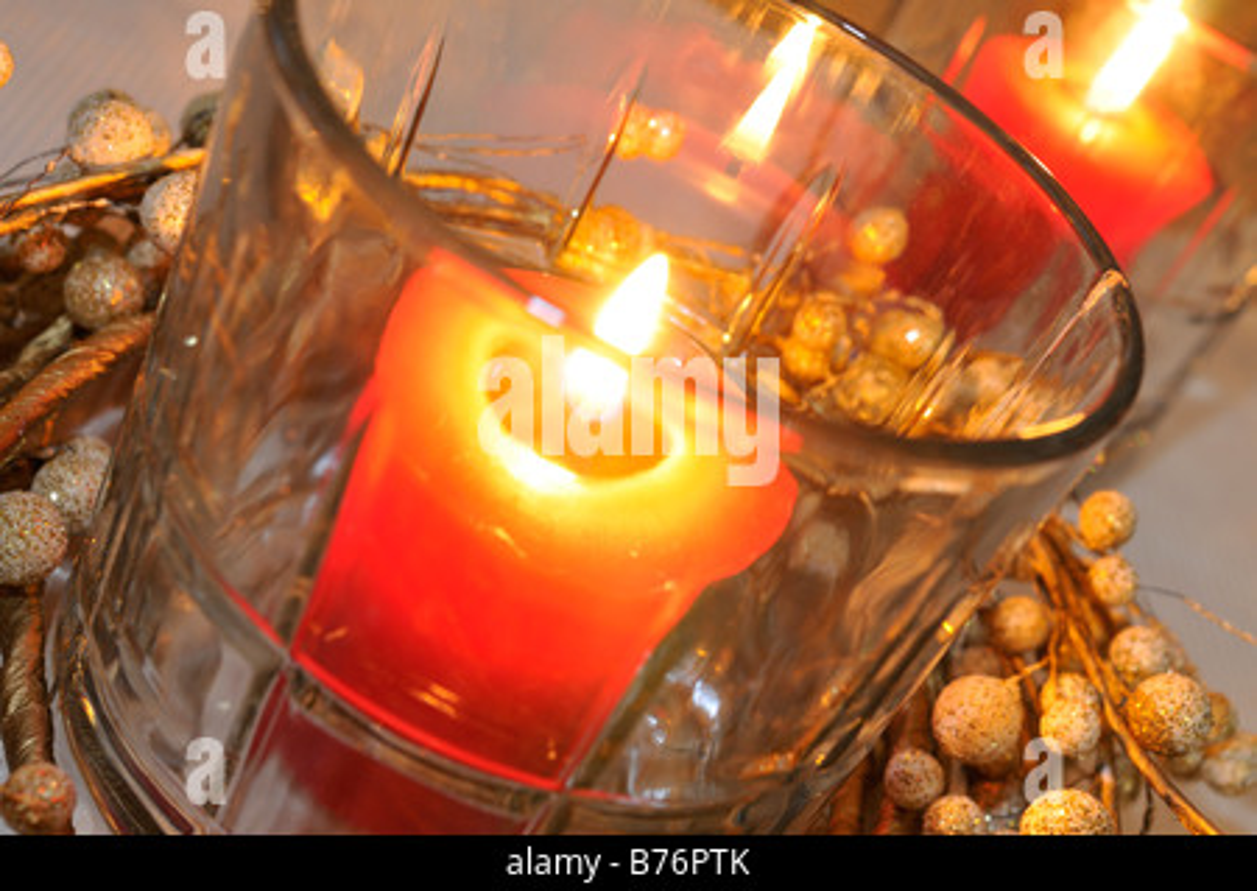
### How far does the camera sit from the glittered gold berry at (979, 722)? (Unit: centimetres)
The glittered gold berry at (979, 722) sits about 30.3 cm away.

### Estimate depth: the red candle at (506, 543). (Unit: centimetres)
Estimated at 24.1 cm.

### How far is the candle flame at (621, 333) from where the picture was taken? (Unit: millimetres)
It's 238 mm away.

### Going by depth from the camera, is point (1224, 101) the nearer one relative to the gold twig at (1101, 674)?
no

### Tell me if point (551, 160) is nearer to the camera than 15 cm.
no

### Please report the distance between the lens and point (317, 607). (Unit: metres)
About 0.247 m from the camera.

